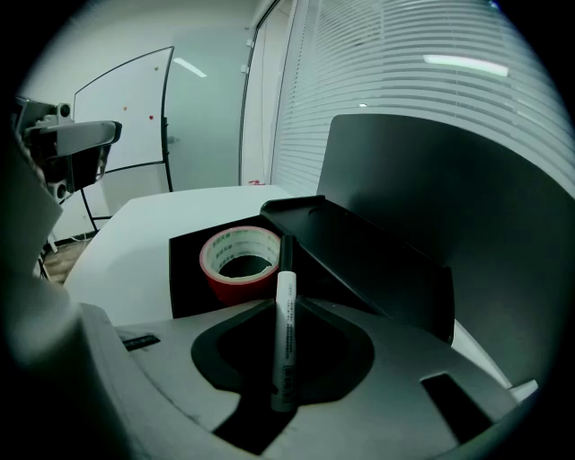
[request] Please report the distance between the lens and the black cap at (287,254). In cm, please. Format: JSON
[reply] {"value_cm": 12.5}
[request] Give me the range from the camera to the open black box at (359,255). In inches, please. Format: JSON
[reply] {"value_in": 5.1}
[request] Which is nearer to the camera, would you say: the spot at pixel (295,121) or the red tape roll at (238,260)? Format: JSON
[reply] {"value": "red tape roll at (238,260)"}
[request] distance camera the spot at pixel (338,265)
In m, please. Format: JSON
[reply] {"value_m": 0.117}
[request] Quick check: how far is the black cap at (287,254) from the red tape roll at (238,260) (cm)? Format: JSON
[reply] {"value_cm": 9.1}
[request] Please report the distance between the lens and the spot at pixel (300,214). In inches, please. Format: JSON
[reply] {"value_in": 7.7}
